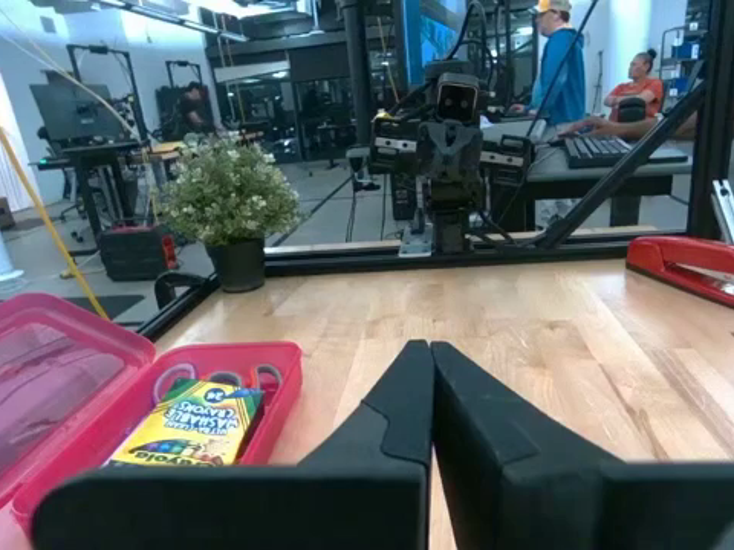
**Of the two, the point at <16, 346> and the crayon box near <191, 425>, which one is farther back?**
point at <16, 346>

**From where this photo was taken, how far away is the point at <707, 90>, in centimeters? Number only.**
62.7

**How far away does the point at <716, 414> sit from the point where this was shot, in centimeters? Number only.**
35.7

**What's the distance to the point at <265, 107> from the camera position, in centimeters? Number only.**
438.4

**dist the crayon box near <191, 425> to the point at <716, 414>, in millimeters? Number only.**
386

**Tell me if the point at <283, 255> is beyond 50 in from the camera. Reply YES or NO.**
NO

